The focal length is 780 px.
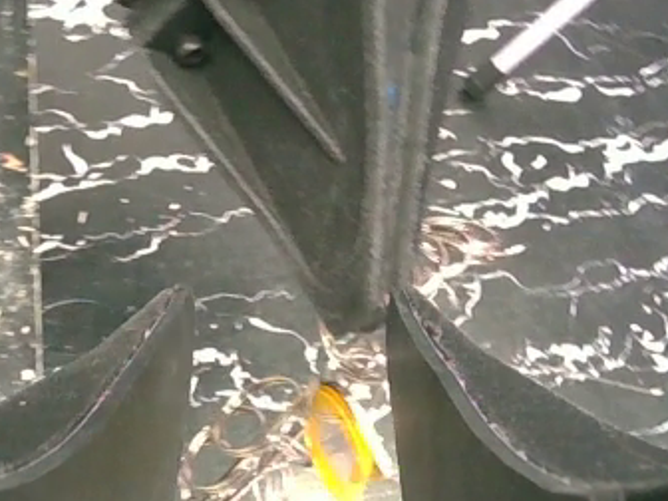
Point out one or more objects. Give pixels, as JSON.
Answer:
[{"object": "keyring", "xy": [237, 428]}]

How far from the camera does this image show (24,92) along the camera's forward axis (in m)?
0.485

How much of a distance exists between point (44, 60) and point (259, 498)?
30.3 centimetres

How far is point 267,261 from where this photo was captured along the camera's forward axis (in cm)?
46.3

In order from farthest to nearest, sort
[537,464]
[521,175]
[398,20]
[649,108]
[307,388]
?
[649,108]
[521,175]
[307,388]
[398,20]
[537,464]

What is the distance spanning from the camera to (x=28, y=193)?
0.462m

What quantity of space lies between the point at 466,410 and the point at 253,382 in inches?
13.92

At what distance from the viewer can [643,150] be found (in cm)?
54.7

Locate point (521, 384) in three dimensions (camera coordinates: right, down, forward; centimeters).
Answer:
(2.3, 1.6, 9.8)

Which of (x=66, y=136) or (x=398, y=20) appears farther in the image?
(x=66, y=136)

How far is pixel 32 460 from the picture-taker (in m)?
0.069

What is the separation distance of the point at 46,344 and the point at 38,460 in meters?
0.377

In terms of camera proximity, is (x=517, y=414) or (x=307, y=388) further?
(x=307, y=388)

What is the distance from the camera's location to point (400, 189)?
0.162m

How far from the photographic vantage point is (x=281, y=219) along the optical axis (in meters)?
0.169

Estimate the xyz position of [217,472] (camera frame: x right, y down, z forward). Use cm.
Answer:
(-6.1, 11.5, 41.1)

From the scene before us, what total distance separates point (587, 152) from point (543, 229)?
0.242ft

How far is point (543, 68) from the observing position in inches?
22.13
